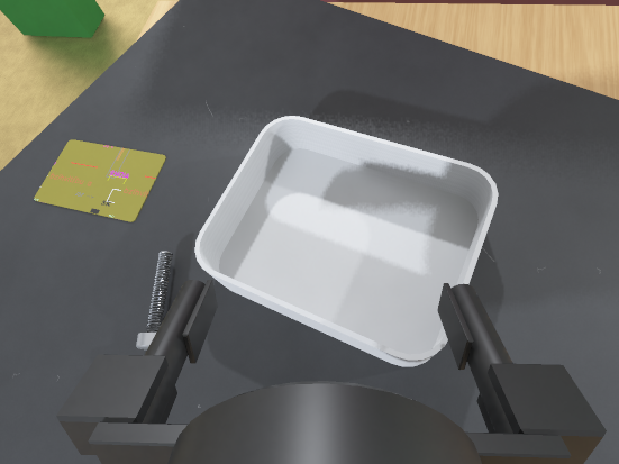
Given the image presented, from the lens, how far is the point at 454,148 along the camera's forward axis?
234 mm

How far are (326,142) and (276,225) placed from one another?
0.059 metres

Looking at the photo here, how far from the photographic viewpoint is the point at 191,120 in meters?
0.279

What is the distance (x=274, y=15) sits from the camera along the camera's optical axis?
0.315 metres

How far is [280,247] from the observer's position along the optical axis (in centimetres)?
21.9

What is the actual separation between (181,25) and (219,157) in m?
0.149

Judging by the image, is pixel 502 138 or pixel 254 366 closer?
pixel 254 366

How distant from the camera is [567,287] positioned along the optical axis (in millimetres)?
187

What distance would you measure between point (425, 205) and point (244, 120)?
141 millimetres

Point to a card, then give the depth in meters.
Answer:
(101, 180), 0.267 meters

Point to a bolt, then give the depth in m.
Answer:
(156,300), 0.209 m

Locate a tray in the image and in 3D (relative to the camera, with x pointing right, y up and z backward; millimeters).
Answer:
[349,235], at (23, -2, -216)

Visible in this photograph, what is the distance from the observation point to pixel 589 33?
257 millimetres

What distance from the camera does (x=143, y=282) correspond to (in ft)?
0.745

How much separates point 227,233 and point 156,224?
0.183 feet

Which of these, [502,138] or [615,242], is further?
[502,138]

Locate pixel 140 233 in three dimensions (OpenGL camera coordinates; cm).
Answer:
(-11.0, -0.1, -24.3)

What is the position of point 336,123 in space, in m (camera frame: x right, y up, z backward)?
(0.018, 0.074, -0.257)

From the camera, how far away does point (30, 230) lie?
0.846ft
